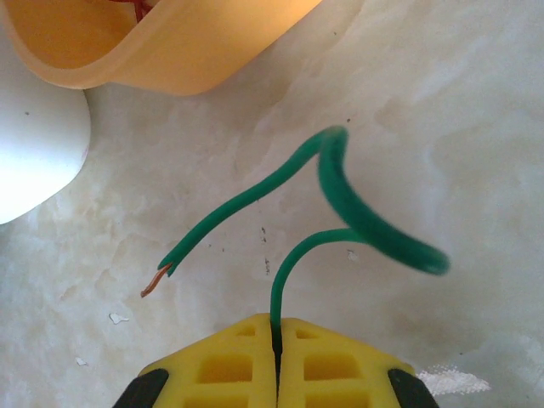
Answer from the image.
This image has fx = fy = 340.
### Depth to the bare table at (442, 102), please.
Roughly 12.0 centimetres from the viewpoint.

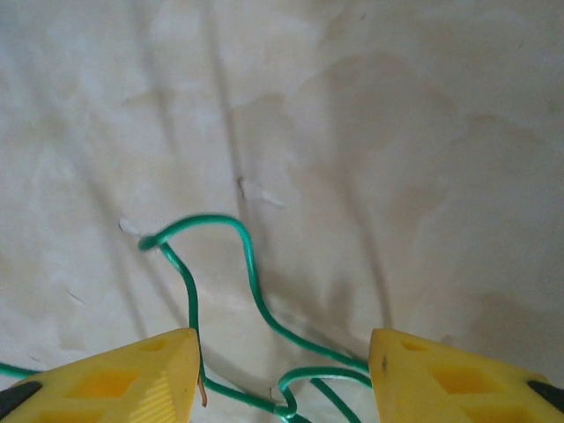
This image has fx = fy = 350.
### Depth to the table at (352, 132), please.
Roughly 10.0 centimetres from the viewpoint.

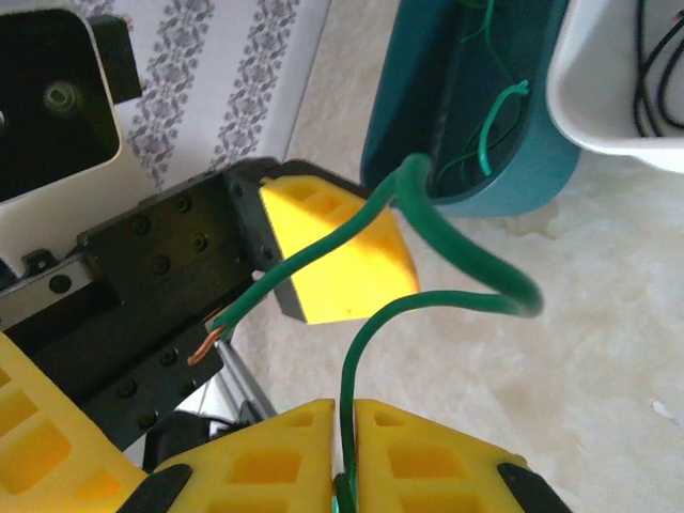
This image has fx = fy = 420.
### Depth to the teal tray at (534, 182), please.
Roughly 23.3 centimetres from the viewpoint.

